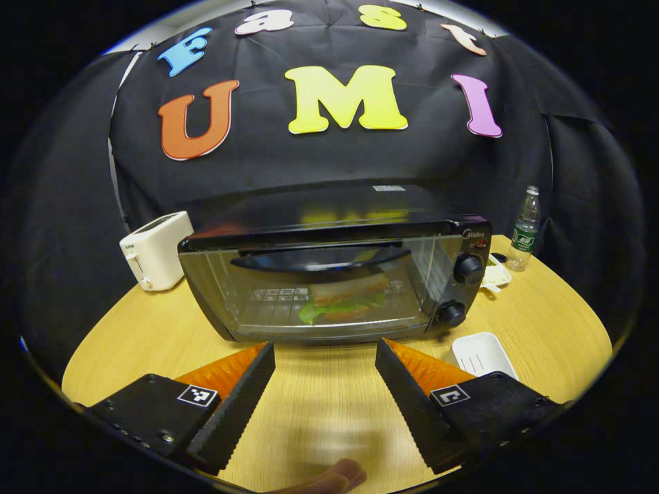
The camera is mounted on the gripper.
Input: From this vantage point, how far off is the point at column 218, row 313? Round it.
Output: 9 in
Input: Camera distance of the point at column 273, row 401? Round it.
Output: 7 in
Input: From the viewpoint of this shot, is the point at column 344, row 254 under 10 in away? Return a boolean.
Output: true
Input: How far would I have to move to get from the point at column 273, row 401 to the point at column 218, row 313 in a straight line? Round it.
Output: 5 in
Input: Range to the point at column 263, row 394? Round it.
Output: 8 in
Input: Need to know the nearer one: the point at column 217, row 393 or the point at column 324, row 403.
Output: the point at column 217, row 393
